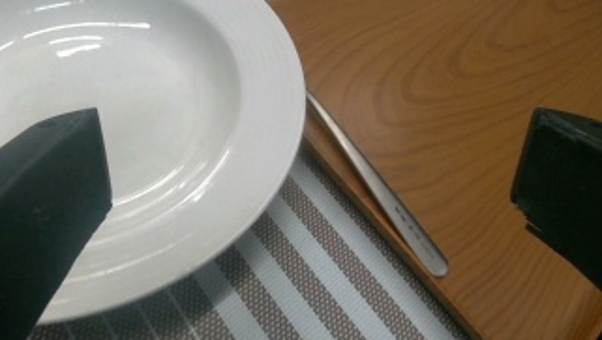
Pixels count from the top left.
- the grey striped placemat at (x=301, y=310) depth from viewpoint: 0.179 m.
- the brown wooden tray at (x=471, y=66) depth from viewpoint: 0.279 m.
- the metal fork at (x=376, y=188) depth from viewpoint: 0.211 m.
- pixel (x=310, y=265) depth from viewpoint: 0.190 m.
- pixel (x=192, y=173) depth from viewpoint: 0.186 m.
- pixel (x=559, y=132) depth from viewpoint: 0.077 m.
